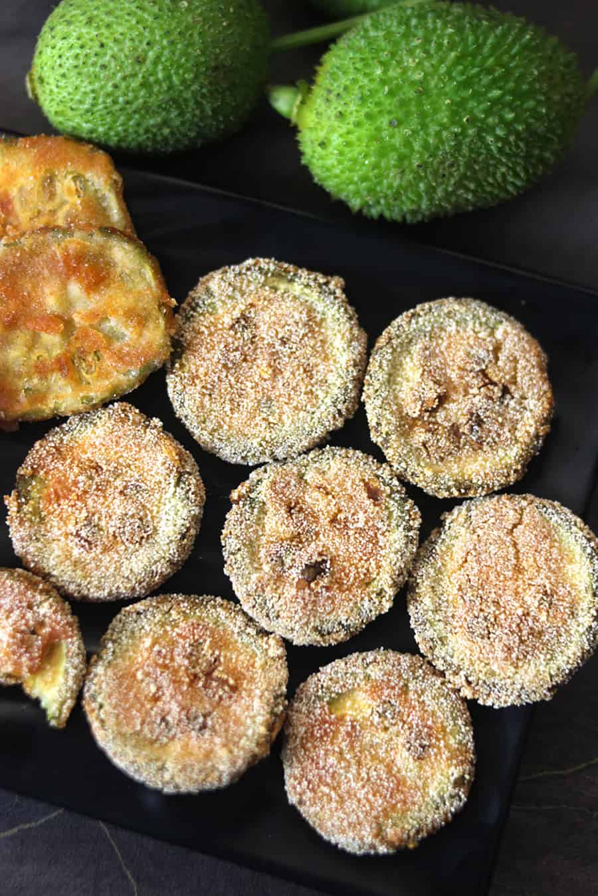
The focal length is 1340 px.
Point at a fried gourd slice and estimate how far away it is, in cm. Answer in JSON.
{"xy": [185, 693], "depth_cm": 34.5}
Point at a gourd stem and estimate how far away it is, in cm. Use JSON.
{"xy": [313, 34], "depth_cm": 38.8}
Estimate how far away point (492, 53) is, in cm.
35.0
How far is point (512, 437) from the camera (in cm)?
36.3
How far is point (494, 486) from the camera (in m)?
0.363
